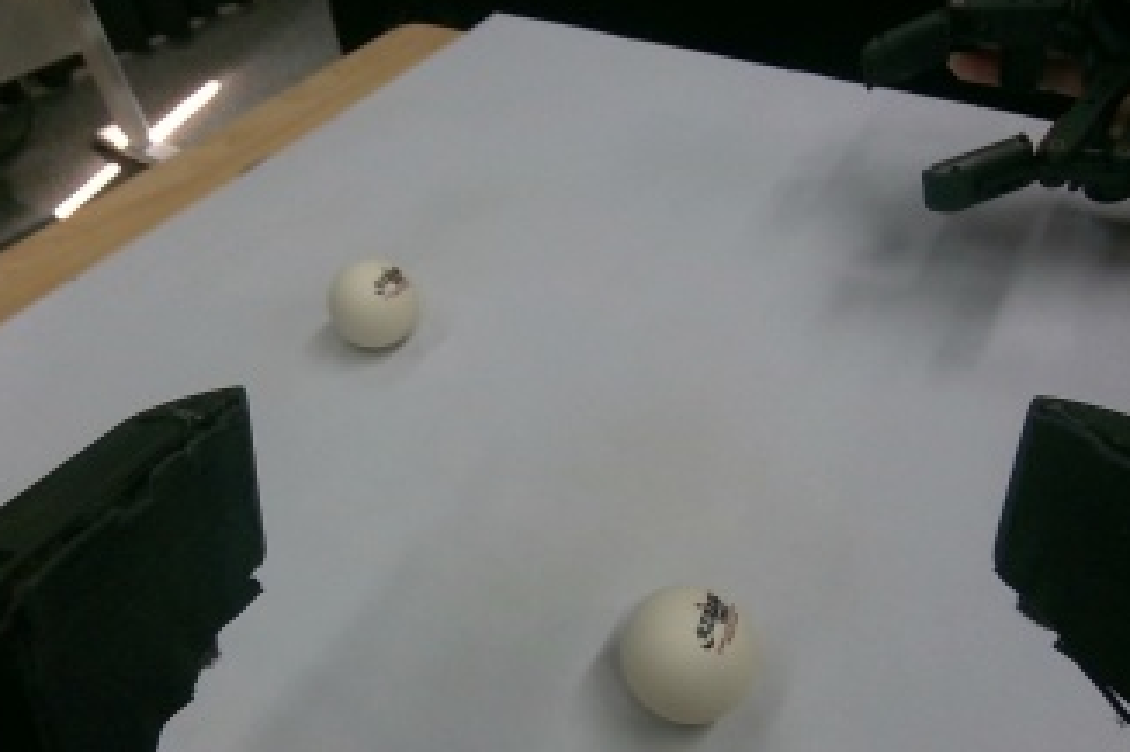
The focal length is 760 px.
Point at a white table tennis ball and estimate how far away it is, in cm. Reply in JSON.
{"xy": [688, 646], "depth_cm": 20.9}
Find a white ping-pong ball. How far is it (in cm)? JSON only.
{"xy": [372, 289], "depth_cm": 32.6}
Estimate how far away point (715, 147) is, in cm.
46.4
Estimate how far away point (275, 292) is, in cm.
38.3
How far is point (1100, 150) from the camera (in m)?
0.288
